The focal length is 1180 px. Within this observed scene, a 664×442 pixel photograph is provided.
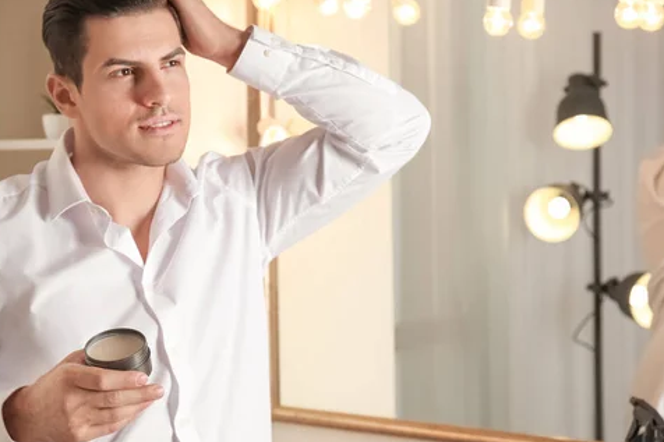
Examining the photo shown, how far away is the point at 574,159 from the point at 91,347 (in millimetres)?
1175

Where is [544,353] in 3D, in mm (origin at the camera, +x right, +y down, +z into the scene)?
(408, 254, 2264)

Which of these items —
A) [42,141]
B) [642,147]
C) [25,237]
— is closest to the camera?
[25,237]

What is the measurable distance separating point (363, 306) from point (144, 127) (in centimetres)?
102

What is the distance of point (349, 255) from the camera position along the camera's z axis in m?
2.55

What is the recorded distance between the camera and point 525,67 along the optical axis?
2.28m

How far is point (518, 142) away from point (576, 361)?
17.1 inches

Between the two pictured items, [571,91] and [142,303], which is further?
[571,91]

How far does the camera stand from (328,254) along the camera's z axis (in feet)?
8.44

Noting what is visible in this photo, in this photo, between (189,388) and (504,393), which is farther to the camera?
(504,393)

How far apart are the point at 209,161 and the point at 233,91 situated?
0.85 m

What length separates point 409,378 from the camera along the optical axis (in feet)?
7.97

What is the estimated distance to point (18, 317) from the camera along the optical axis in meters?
1.58

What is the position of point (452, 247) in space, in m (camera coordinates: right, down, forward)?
(0.24, 0.05, 2.39)

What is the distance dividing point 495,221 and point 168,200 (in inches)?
32.9

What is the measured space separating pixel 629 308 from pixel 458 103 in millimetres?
537

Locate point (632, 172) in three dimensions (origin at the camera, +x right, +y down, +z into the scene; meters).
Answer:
(0.55, -0.09, 2.16)

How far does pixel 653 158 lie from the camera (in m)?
2.13

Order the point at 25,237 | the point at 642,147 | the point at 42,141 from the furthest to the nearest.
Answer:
the point at 42,141, the point at 642,147, the point at 25,237

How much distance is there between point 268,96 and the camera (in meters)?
2.61

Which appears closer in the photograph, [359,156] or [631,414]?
[359,156]

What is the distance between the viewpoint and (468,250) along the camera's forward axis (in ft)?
7.76

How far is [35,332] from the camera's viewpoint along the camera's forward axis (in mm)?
1576
